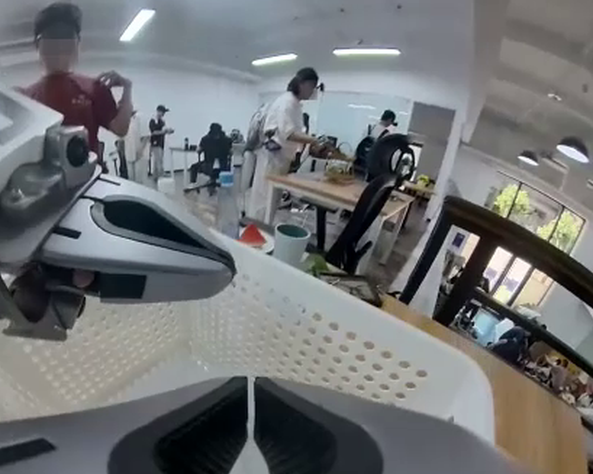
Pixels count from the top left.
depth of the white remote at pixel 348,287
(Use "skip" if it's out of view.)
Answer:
skip
At which pixel can you see any basket wall, and how far away, in meters? (Use "skip" if it's out of view.)
Answer:
347,338, 0.172 m
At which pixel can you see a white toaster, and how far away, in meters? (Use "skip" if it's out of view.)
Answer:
skip
